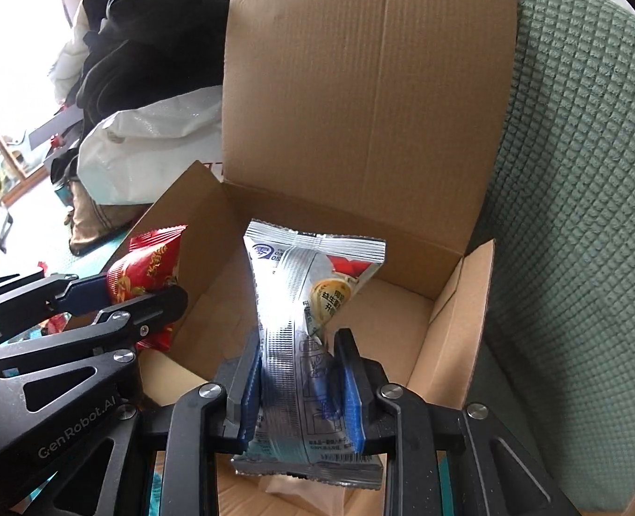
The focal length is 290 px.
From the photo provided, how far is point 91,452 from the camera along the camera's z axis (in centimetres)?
4.2

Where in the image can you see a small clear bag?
(308,494)

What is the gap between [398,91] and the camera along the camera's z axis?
16.0 cm

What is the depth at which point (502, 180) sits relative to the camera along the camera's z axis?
0.643 feet

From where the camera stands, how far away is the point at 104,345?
0.255 feet

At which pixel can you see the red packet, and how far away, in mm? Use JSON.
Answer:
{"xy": [147, 282], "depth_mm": 120}

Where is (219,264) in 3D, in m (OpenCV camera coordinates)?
(-0.110, 0.007, 0.307)

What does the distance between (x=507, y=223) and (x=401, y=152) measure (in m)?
0.12

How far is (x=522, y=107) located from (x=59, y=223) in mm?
743

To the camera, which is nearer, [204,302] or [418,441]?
[418,441]

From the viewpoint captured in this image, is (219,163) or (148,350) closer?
(148,350)

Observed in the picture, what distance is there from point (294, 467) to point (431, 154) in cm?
19.1

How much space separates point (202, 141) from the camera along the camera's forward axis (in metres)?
0.29

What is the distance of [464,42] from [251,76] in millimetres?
164

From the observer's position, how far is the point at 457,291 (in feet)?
0.62

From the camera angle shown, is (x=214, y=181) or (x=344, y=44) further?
(x=214, y=181)

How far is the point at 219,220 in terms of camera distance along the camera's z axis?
11.29 inches

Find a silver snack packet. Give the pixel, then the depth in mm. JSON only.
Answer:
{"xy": [308, 316], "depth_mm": 97}

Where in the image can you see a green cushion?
[586, 222]

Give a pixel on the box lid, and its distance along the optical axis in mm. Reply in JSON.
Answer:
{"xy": [368, 81], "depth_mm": 165}

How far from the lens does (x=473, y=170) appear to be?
6.48 inches

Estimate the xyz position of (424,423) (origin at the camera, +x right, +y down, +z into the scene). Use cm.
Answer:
(2.9, 4.3, 6.3)
